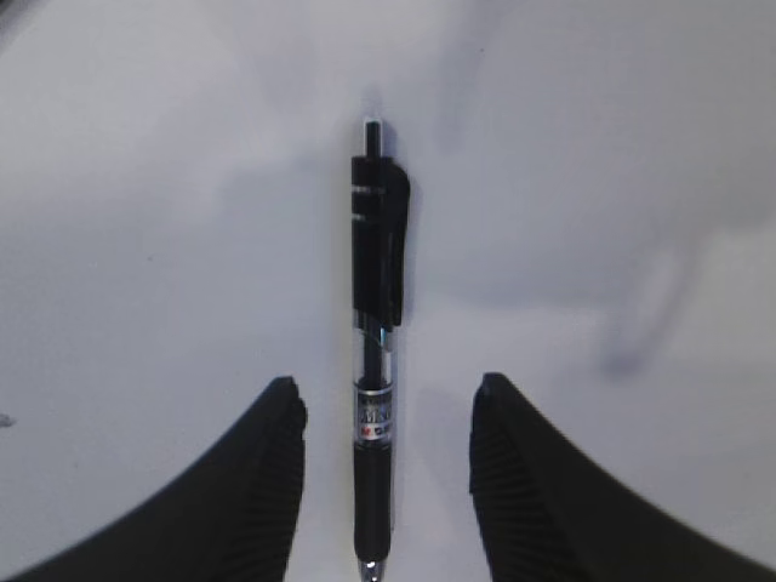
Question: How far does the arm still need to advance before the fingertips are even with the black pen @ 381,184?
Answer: 2.2 inches

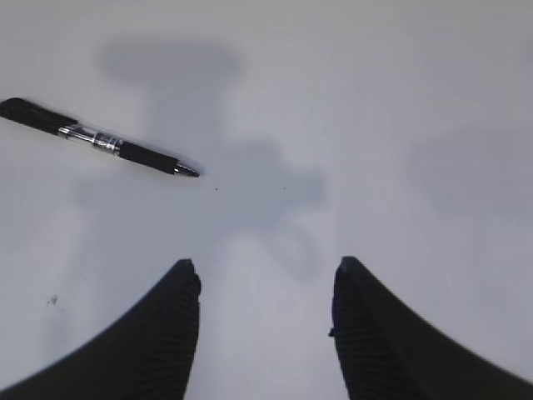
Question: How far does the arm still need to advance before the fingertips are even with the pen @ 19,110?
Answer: 6.9 inches

